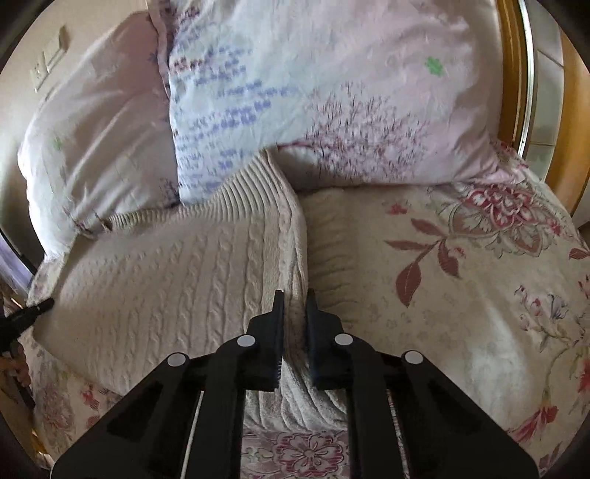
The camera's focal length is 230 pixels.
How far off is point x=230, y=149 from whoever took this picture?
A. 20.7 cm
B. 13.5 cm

A

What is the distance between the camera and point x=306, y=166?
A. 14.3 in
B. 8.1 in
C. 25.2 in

B

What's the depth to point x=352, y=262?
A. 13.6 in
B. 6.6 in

B

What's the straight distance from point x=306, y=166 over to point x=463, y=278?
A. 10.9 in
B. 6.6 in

B

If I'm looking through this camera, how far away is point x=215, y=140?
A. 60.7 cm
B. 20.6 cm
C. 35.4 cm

B

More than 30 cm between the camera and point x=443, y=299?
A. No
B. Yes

A

